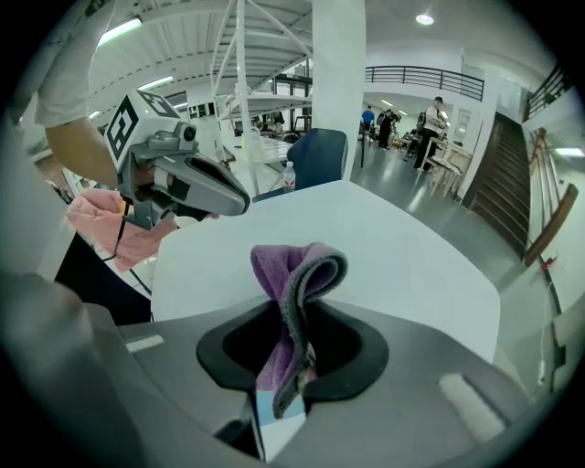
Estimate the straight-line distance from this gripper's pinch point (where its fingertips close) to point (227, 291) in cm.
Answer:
13.3

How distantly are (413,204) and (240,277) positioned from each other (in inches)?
66.46

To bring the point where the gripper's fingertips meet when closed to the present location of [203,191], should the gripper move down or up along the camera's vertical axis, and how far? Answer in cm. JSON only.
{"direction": "up", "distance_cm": 9.2}

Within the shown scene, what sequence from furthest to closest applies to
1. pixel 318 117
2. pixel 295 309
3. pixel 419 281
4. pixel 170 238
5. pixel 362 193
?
pixel 318 117 → pixel 362 193 → pixel 170 238 → pixel 419 281 → pixel 295 309

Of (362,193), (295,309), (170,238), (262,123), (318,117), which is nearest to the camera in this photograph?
(295,309)

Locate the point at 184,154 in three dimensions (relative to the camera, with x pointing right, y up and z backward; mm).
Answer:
(-132, 92, -127)

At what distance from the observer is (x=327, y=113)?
26.74 inches

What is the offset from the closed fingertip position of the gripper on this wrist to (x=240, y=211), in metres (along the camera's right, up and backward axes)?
(-0.051, 0.074, -0.037)

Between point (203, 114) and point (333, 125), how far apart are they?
451.7 centimetres

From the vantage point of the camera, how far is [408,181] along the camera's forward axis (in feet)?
5.238

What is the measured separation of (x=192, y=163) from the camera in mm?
135

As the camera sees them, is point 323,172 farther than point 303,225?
Yes

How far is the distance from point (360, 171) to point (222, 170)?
2074mm

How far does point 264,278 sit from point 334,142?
0.798 m

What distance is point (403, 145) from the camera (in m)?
2.923

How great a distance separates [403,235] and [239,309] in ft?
1.144

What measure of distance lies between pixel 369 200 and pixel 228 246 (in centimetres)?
39.3

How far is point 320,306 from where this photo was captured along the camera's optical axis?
0.261ft

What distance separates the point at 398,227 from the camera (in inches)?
11.41

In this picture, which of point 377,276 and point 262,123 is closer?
point 377,276

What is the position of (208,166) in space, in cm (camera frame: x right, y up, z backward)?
(-10.9, 8.2, -15.1)

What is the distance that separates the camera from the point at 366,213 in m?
0.333

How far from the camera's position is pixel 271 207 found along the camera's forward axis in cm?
35.6

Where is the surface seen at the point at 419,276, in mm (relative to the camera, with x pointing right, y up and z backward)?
(230, -85, -195)

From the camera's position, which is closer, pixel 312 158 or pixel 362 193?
pixel 362 193

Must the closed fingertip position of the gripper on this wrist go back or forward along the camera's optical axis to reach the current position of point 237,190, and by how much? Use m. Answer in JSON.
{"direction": "forward", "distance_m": 0.038}

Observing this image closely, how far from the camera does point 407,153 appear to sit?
294.0cm
